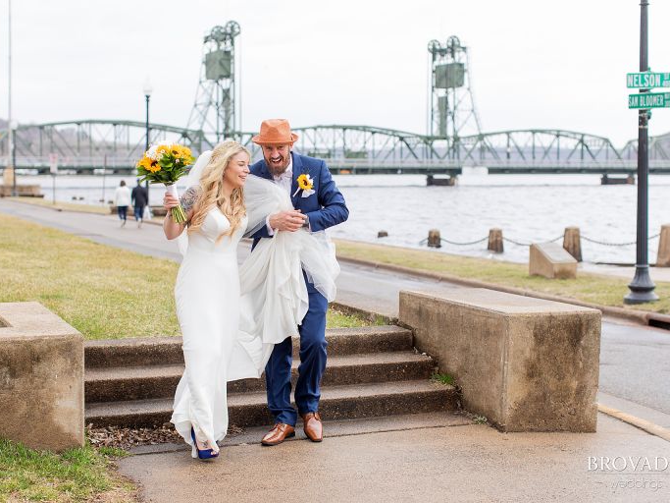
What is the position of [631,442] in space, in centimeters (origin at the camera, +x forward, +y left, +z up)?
(636, -198, -127)

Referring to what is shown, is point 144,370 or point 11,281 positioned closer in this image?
point 144,370

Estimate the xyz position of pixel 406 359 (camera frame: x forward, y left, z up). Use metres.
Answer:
(7.29, -0.55, -0.82)

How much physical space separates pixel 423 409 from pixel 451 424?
0.35 m

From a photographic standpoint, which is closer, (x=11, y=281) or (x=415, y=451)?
(x=415, y=451)

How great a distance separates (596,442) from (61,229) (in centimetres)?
2156

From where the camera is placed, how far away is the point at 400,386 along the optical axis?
276 inches

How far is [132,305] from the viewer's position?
9635mm

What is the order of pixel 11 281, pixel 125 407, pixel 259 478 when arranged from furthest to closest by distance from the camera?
1. pixel 11 281
2. pixel 125 407
3. pixel 259 478

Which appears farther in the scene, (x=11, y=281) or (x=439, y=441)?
(x=11, y=281)

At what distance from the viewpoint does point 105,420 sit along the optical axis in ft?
19.9

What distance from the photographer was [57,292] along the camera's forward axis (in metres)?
10.3

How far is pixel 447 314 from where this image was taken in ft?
23.3

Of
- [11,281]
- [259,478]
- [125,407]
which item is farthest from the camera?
[11,281]

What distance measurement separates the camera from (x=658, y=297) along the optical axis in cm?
1438

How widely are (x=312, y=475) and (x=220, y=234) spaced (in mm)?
1511

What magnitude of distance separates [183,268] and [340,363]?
187 centimetres

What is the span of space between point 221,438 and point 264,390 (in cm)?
104

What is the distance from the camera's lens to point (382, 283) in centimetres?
1665

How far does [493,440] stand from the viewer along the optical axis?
20.4ft

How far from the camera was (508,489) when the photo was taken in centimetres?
525

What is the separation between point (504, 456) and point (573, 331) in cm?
111

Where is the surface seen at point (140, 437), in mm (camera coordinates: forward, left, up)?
(6022, 1235, -1182)
